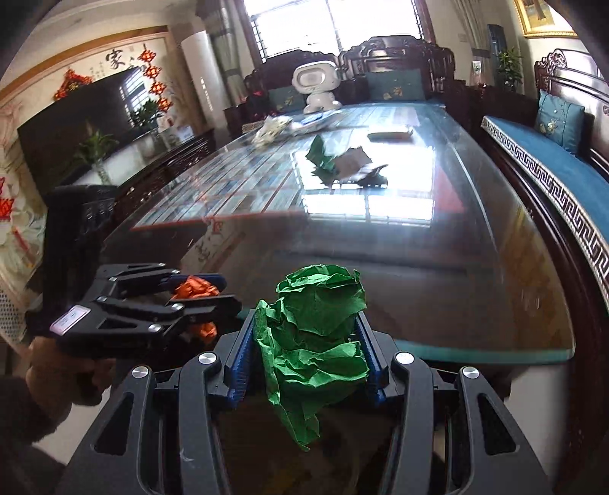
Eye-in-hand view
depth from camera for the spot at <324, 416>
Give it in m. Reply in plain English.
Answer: The z-distance from the camera to the spot at <324, 416> is 0.134 m.
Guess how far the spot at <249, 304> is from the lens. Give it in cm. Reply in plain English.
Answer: From where the picture was taken, the spot at <249, 304> is about 22.8 cm away.
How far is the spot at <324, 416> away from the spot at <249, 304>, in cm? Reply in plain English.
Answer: distance from the spot at <324, 416> to the spot at <249, 304> is roughly 13.2 cm
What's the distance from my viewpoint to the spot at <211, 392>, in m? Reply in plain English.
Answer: The distance from the camera to the spot at <211, 392> is 0.062 m.
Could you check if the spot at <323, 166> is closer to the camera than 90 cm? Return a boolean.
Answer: true
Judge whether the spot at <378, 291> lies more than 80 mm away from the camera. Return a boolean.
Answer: true
